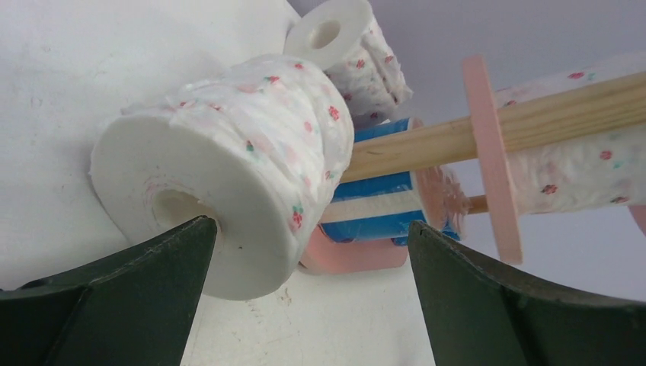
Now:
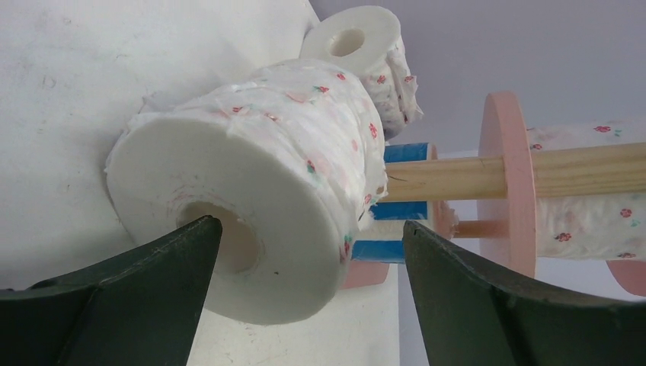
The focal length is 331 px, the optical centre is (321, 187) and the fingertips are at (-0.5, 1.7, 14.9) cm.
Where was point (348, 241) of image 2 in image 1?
[299, 212]
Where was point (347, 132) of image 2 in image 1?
[299, 115]
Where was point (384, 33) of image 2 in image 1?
[357, 19]
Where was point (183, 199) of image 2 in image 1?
[152, 189]
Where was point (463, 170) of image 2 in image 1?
[434, 135]
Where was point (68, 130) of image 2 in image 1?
[57, 140]
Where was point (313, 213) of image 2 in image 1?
[254, 187]
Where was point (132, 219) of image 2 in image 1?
[117, 214]
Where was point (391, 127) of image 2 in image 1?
[381, 110]
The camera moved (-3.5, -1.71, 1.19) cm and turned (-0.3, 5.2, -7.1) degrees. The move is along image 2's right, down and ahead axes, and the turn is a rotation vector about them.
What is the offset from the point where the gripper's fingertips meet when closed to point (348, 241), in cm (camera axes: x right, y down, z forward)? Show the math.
Same point in image 1: (299, 212)
Lens distortion: small
With the camera's turn undone = (299, 212) rotated by (0.3, -5.2, 7.1) degrees = (266, 206)
Parallax in x = 266 - 348 = -82 px
Pixels from centre = 266 - 321 = -55 px
Depth = (focal length × move right - pixels from centre × move ahead) / parallax = (331 × (-3.5) - (-55) × 1.19) / (-82) = (-1158.5 - (-65.45)) / (-82) = -1093.05 / (-82) = 13.3 cm
Right of the camera = (x - centre x) × depth / focal length = (348 - 321) × 13.3 / 331 = 1.1 cm
Down from the camera = (y - centre y) × depth / focal length = (241 - 187) × 13.3 / 331 = 2.2 cm
Offset = (right, down, depth) - fingertips = (1.1, 2.2, 13.3) - (-0.5, 1.7, 14.9) = (1.6, 0.5, -1.6) cm
Between the fingers? yes
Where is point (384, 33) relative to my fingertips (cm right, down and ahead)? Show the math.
Same point in image 1: (357, 19)
Lens distortion: small
With the camera's turn undone = (357, 19) rotated by (0.3, -5.2, 7.1) degrees = (347, 22)
Parallax in x = 347 - 384 = -37 px
Pixels from centre = 347 - 321 = 26 px
Depth = (focal length × move right - pixels from centre × move ahead) / parallax = (331 × (-3.5) - 26 × 1.19) / (-37) = (-1158.5 - 30.94) / (-37) = -1189.44 / (-37) = 32.1 cm
Right of the camera = (x - centre x) × depth / focal length = (384 - 321) × 32.1 / 331 = 6.1 cm
Down from the camera = (y - centre y) × depth / focal length = (33 - 187) × 32.1 / 331 = -14.9 cm
Offset = (right, down, depth) - fingertips = (6.1, -14.9, 32.1) - (-0.5, 1.7, 14.9) = (6.6, -16.6, 17.2) cm
Between the fingers? no
